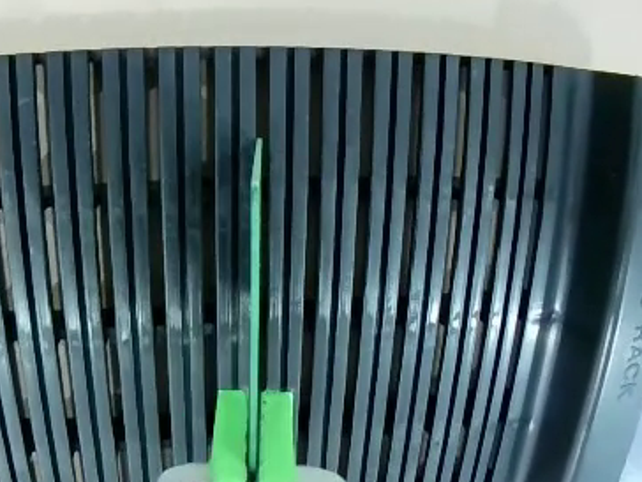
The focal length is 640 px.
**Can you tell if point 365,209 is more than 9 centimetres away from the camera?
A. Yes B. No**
A

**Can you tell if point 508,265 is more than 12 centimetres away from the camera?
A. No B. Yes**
B

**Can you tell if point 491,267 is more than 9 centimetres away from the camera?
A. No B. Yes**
B

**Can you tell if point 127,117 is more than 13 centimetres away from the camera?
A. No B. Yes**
B

